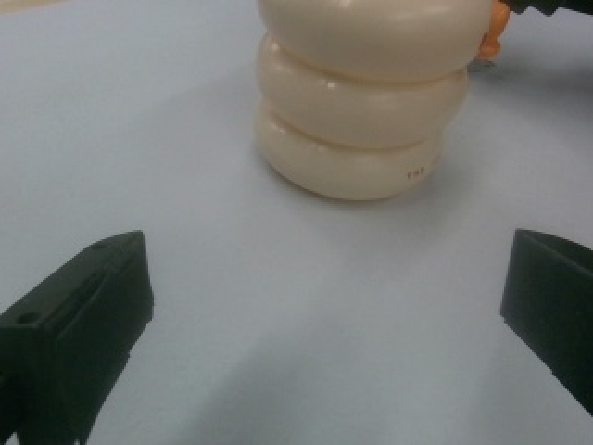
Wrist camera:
In this image, the depth of the cup at (362, 102) is roughly 6 inches.
Out of the spot at pixel (328, 80) and the spot at pixel (219, 54), the one further from the camera is the spot at pixel (219, 54).
From where the picture was taken, the spot at pixel (421, 212) is about 8 inches away.
Seen from the camera, the spot at pixel (545, 312) lies at a depth of 3 inches.
In this image, the depth of the spot at pixel (208, 260) is roughly 7 inches.
